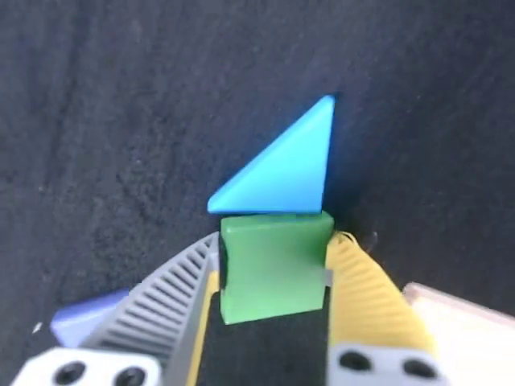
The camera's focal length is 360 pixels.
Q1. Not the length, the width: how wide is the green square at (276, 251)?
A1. 0.030 m

